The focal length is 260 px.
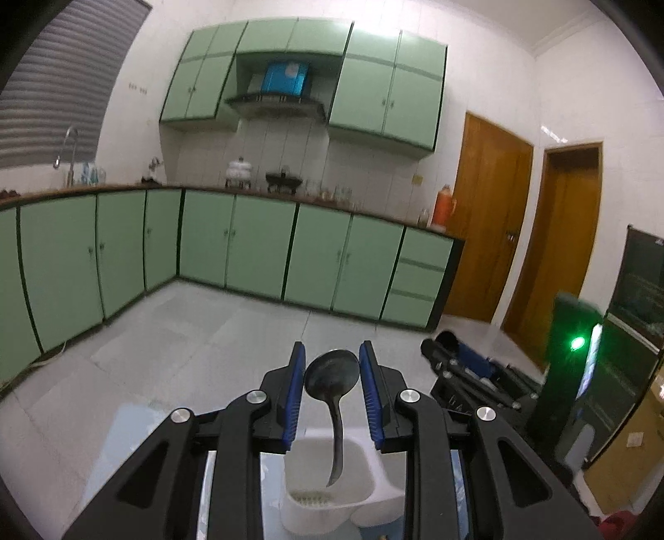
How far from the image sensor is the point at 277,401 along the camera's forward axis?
0.08 m

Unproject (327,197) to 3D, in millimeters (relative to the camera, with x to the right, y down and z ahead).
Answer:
(-35, -613, 1771)

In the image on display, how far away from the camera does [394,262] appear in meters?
1.72

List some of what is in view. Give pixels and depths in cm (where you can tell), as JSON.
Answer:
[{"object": "pale blue worktop", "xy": [124, 448]}, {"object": "white plastic utensil holder", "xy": [327, 504]}, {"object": "dark metal spoon", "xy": [332, 376], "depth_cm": 11.4}]

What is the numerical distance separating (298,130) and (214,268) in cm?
138.4

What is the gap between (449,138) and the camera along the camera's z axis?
6.185ft

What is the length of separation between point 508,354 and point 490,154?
186.5 cm

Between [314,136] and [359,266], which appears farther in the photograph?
[314,136]

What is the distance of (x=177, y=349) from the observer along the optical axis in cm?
110.4

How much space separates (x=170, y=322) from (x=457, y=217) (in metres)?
2.44

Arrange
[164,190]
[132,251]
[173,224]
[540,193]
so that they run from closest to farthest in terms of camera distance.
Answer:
[132,251], [164,190], [173,224], [540,193]

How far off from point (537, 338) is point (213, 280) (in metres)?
2.99

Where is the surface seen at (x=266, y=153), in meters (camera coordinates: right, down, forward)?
(-0.591, -1.157, 2.025)

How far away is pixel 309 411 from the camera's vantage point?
0.97 m

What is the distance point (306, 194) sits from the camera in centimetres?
176.9

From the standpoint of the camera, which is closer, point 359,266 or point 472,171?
point 359,266

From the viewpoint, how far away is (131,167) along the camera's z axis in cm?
145.0

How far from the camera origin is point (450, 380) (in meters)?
0.14
